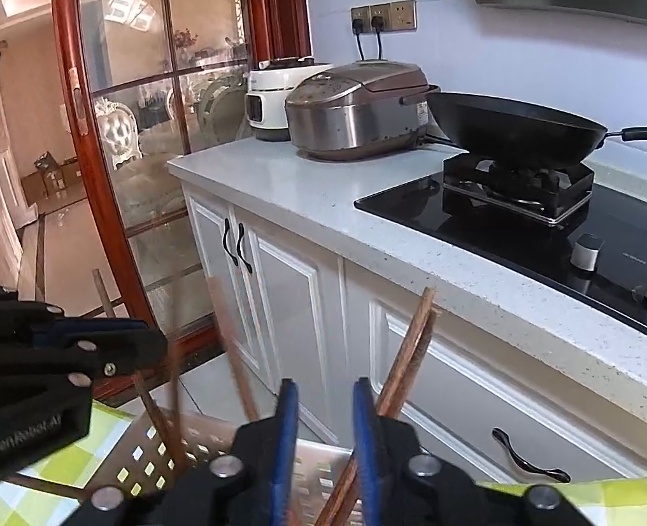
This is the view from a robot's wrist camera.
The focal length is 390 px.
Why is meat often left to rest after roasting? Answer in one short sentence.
Resting helps the meat keep its juices when it is cut.

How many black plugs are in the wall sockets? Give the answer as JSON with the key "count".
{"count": 2}

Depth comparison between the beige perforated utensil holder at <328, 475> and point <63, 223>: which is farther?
Point <63, 223>.

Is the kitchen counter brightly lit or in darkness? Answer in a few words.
Brightly lit

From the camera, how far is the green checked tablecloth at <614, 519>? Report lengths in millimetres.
213 millimeters.

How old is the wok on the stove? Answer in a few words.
Can't tell from the photo

